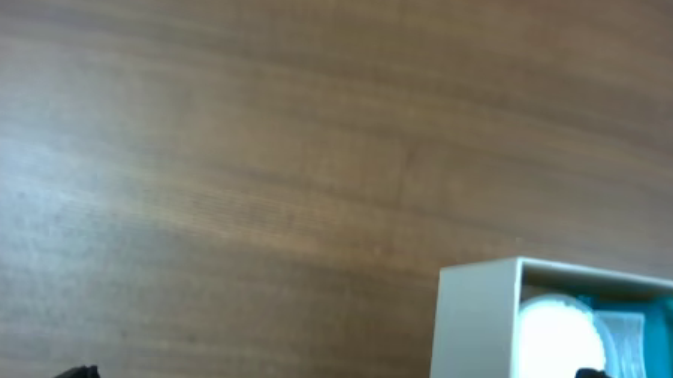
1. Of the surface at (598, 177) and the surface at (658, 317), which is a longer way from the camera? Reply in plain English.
the surface at (598, 177)
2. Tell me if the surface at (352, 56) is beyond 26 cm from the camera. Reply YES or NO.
YES
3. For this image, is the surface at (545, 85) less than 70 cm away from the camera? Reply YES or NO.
YES
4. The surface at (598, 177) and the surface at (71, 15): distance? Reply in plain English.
Best guess: 42.5 cm.
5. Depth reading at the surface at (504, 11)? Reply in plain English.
Close to 42.3 cm.
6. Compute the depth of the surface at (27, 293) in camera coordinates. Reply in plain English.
Depth: 30.1 cm.
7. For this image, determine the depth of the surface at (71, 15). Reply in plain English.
About 34.9 cm from the camera.
